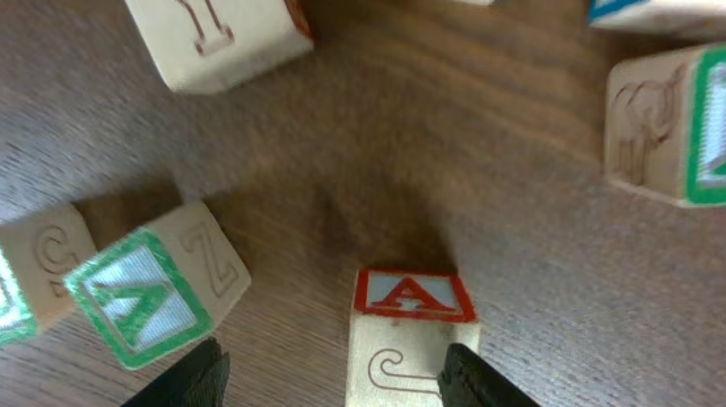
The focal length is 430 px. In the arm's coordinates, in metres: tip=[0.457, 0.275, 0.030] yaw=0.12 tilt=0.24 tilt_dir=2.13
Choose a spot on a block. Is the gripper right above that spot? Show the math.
Block: at (412, 314)
Where the gripper would land: (344, 296)
Gap right in the picture ≈ 0.018 m
Gap up in the picture ≈ 0.009 m, ignoring height (the point only appears below the landing spot because of the viewpoint)
Picture right, in the arm's axes = (cos(yaw), sin(yaw)) = (cos(0.12), sin(0.12)) = (0.993, 0.120)
Picture up, in the arm's axes = (-sin(yaw), cos(yaw)) = (-0.120, 0.993)
Move = gap right * picture right + gap up * picture up = 0.018 * (0.993, 0.120) + 0.009 * (-0.120, 0.993) = (0.017, 0.011) m
Goal = tip + move = (0.457, 0.275) + (0.017, 0.011) = (0.474, 0.286) m
Distance to move = sqrt(0.017^2 + 0.011^2) = 0.02025 m
Lined up (within 0.02 m)? 0.02025 >= 0.02, so no
